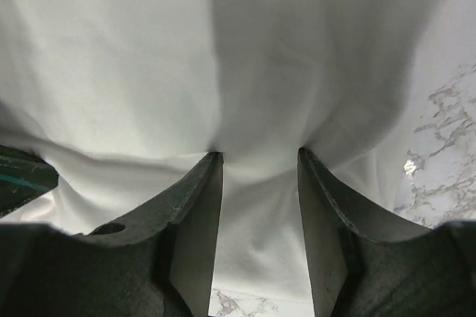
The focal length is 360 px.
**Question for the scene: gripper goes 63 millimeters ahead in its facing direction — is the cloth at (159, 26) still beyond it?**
no

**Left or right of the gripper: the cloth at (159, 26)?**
left

